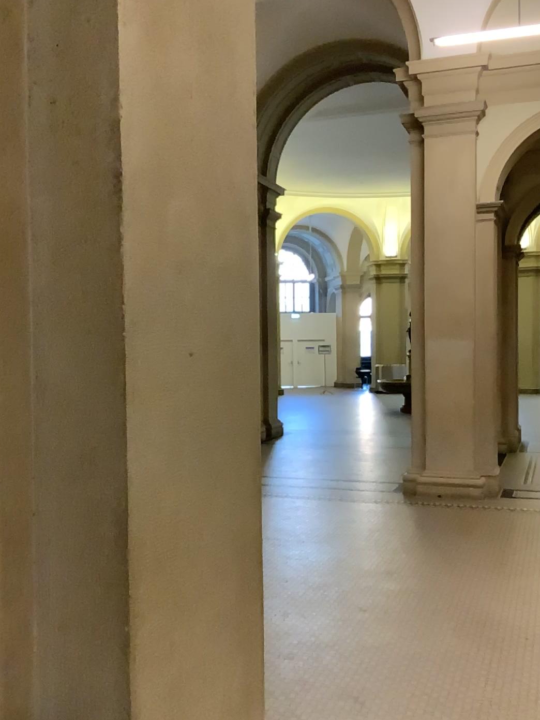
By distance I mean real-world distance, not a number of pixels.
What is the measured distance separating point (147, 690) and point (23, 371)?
60 cm

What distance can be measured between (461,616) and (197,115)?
3.98m

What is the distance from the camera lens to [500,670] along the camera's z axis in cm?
413

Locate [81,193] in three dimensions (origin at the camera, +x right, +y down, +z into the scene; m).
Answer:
(-0.31, -0.28, 1.37)

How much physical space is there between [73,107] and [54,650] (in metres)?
0.91

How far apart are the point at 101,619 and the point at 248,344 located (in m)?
0.71

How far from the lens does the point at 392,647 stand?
443cm

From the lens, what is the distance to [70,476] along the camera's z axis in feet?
4.51

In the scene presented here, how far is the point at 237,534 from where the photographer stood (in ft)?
6.10

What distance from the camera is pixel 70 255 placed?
4.48 ft

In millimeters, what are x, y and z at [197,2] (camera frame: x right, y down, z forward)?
(-143, -707, 1634)

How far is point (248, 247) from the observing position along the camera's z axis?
73.2 inches

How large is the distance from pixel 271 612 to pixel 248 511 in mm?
3271

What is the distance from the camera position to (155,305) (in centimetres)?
147

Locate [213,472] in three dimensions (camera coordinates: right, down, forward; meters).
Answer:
(-0.12, 0.23, 1.72)

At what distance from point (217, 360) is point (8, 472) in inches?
20.5

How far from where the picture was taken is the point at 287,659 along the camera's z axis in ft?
14.0

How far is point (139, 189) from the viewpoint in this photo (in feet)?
4.64
